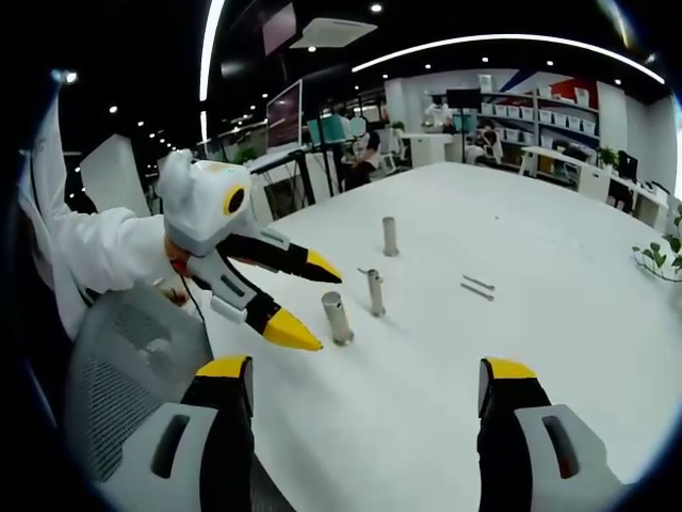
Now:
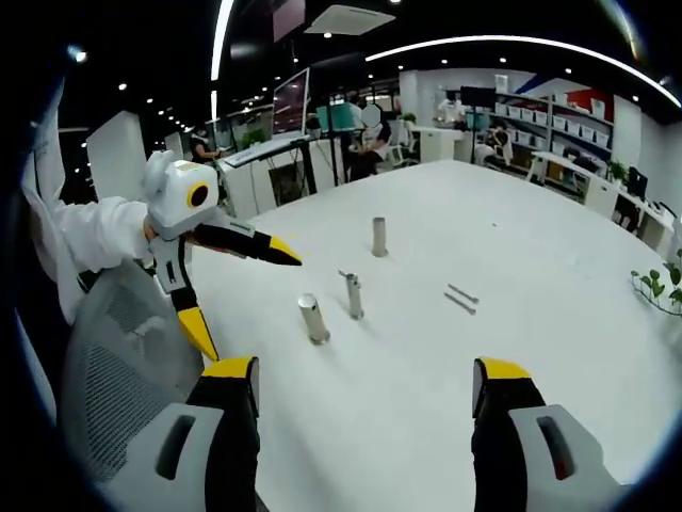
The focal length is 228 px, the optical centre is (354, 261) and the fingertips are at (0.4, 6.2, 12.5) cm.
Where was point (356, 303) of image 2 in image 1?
[377, 300]
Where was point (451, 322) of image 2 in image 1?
[470, 310]
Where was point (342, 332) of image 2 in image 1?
[365, 330]
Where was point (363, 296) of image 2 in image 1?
[383, 292]
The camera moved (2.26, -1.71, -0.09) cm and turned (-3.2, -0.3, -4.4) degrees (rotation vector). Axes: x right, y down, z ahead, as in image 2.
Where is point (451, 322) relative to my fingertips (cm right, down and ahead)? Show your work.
In image 1: (470, 310)
Lens distortion: too large to triangulate
Estimated depth ~ 25.4 cm
Right of the camera ~ 11.8 cm
Down from the camera ~ 7.5 cm
Offset = (right, down, depth) - fingertips = (11.8, 7.5, 25.4) - (0.4, 6.2, 12.5) = (11.4, 1.3, 12.9) cm
Between the fingers? no
